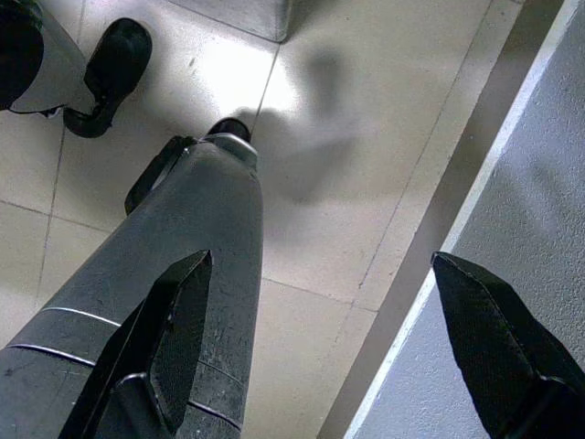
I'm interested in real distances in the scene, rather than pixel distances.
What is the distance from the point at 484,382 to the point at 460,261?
0.102 feet

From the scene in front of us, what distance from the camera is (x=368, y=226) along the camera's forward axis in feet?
2.29

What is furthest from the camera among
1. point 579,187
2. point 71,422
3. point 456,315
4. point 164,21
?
point 164,21

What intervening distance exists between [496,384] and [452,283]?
28mm

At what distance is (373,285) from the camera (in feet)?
2.42

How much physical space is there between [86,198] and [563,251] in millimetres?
709

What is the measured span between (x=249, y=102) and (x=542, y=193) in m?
0.45

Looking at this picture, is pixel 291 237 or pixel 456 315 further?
pixel 291 237

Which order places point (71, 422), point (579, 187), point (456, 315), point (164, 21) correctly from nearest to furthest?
point (71, 422) → point (456, 315) → point (579, 187) → point (164, 21)

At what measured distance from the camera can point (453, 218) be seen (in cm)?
61.4

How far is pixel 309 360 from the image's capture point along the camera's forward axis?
30.98 inches

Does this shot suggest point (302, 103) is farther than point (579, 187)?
Yes

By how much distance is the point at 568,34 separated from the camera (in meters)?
0.51

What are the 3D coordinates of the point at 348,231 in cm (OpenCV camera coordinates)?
(10.6, 3.6, 70.0)

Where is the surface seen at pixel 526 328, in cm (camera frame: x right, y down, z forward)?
(4.9, 2.4, 7.6)

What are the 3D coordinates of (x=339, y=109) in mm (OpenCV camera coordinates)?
(79, -175, 624)

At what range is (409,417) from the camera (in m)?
0.61

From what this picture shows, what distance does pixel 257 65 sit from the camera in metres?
0.59

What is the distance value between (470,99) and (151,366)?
0.67 metres

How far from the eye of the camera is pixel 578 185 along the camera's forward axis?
42.8 cm

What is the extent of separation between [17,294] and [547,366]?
87.3 centimetres

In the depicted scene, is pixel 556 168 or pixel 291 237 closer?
pixel 556 168

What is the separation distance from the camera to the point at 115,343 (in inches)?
2.91
